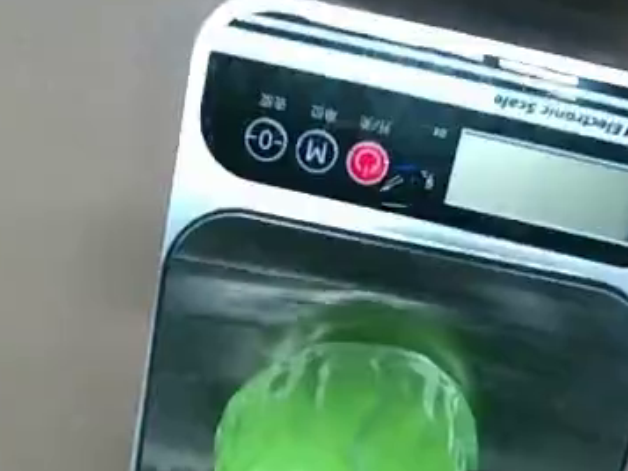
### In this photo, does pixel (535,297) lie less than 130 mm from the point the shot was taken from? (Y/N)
N

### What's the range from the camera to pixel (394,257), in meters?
0.190 m

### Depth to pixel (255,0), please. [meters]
0.191 m

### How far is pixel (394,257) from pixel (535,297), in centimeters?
4.1 cm

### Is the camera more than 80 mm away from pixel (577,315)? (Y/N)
Y

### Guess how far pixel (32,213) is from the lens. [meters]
0.227 m

